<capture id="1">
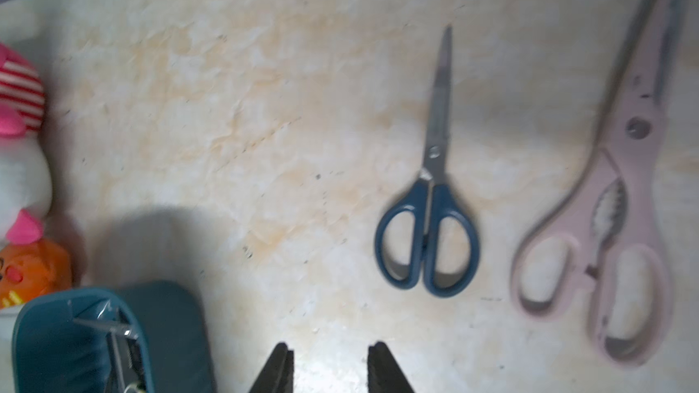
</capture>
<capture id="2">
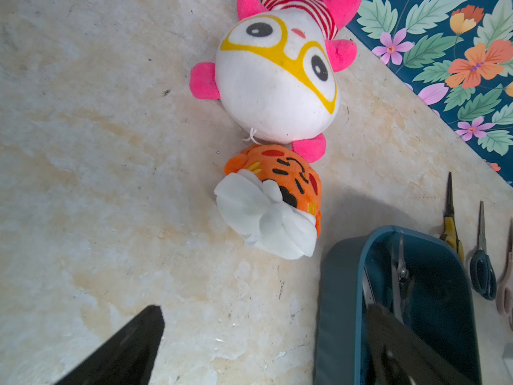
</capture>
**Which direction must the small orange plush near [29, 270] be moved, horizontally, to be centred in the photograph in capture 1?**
right

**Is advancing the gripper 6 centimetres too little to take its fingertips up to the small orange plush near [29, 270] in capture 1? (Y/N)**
Y

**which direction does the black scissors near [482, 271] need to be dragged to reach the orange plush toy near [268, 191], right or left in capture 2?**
left

